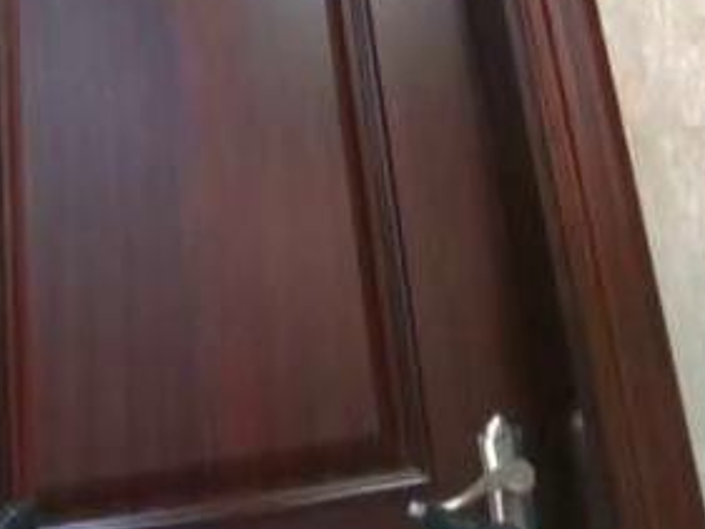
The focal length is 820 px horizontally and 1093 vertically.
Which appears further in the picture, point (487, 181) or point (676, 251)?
point (487, 181)

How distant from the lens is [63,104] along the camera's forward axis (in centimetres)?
90.7

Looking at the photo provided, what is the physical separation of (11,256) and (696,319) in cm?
68.2

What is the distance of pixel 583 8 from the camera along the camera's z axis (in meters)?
0.836

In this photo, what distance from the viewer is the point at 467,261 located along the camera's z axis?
2.922 feet

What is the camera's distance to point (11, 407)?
2.727ft

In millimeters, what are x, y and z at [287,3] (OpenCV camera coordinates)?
(-78, -226, 946)

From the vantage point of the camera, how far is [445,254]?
2.926 ft

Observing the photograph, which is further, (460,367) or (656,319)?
(460,367)

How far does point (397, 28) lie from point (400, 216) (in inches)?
6.56

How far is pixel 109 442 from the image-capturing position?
0.833 m

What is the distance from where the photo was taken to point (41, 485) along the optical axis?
2.682 ft

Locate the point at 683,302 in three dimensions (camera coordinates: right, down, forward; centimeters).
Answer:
(28.7, 2.5, 79.7)

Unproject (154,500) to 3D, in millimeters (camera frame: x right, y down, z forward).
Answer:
(-205, 184, 826)

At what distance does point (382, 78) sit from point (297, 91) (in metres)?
0.094

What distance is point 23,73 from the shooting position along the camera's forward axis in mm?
911

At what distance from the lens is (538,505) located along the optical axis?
83.7cm

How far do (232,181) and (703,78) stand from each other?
1.522 ft

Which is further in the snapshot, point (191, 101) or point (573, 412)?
point (191, 101)

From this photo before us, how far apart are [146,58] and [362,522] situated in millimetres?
456

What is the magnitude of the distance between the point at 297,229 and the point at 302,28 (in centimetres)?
18.1
